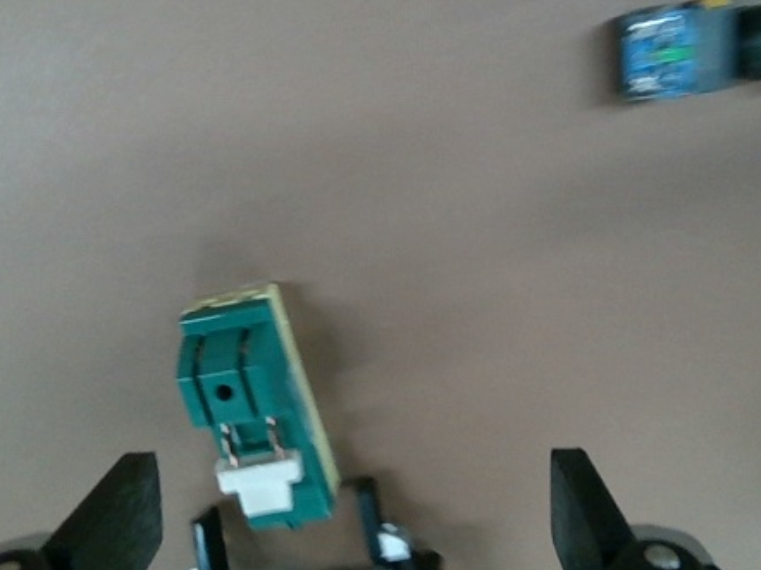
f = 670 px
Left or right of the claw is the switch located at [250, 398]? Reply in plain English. I'd say left.
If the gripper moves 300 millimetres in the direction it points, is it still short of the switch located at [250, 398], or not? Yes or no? No
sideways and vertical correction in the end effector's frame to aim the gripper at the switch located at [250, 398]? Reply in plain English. It's 55 millimetres to the left and 35 millimetres down.
